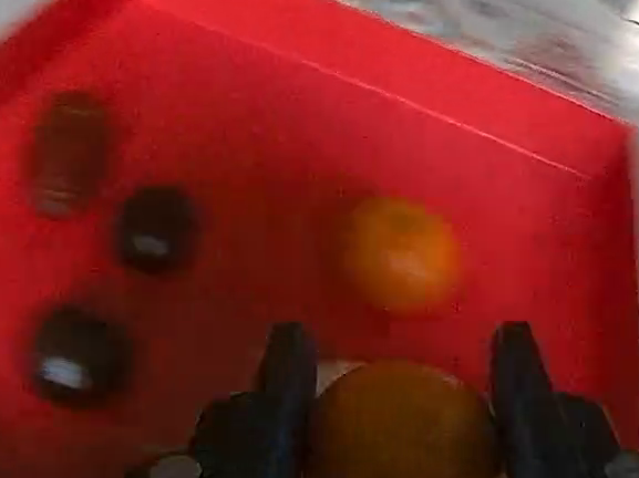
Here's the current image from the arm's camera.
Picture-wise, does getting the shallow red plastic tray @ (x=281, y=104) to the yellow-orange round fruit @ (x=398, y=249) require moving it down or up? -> down
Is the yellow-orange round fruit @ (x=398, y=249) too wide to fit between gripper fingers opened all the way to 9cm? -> No
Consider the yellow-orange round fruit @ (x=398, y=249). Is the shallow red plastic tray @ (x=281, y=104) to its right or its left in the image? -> left
